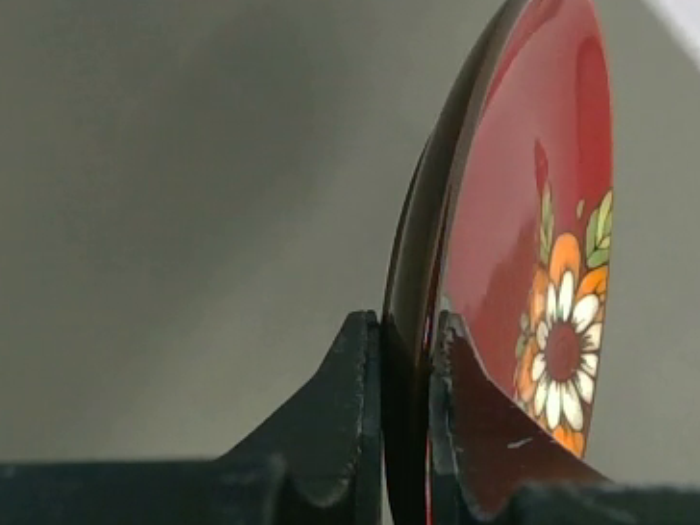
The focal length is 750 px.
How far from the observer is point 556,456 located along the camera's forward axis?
0.253 feet

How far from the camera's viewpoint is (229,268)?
0.334 meters

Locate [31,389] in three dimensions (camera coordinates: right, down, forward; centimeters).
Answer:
(-12.1, 4.8, 29.7)

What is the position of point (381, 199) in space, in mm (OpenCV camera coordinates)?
(16, -31, 370)

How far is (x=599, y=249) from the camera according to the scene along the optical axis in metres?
0.242

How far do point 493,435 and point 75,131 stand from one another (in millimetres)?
263

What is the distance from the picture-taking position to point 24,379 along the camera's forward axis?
11.66 inches

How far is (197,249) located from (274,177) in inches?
1.89

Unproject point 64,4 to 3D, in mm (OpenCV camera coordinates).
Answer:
(-114, -103, 304)

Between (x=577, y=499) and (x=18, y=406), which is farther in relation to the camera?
(x=18, y=406)

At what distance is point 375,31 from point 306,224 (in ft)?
0.342

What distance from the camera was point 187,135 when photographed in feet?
1.068

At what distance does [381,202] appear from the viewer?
37.0 cm

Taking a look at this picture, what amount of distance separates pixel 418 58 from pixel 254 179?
0.111 meters

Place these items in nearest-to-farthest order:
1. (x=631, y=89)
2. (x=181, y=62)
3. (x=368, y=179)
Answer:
(x=181, y=62), (x=368, y=179), (x=631, y=89)

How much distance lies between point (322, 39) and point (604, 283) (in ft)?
0.608

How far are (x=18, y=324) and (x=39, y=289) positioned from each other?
0.015 meters

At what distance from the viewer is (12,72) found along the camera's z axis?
11.61 inches

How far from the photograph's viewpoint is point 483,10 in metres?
0.403

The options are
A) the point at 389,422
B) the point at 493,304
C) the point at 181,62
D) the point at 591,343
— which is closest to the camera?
the point at 389,422

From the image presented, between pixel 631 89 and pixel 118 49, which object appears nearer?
pixel 118 49

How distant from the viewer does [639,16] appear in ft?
1.515

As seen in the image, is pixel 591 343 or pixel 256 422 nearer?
pixel 591 343
